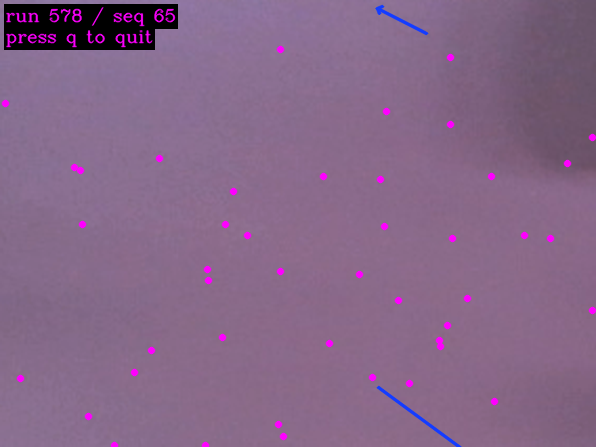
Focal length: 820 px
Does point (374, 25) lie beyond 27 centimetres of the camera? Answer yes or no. yes
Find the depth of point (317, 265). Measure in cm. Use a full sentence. The z-distance from the camera to point (317, 265) is 57.4 centimetres.
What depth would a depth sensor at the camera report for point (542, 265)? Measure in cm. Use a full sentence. The camera is separated from point (542, 265) by 54.0 centimetres.
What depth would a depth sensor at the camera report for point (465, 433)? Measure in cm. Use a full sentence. In camera coordinates, point (465, 433) has a depth of 57.4 centimetres.
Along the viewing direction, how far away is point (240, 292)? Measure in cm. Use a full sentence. Measured from the camera, point (240, 292) is 59.0 centimetres away.
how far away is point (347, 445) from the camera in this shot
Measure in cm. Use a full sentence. Measured from the camera, point (347, 445) is 59.6 centimetres away.
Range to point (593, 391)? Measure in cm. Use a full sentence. The camera sees point (593, 391) at a depth of 54.8 centimetres.
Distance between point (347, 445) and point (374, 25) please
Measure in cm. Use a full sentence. Between point (347, 445) and point (374, 25), the distance is 29.9 centimetres.
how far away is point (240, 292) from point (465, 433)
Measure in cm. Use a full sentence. Taking depth into account, point (465, 433) and point (240, 292) are 19.1 centimetres apart.
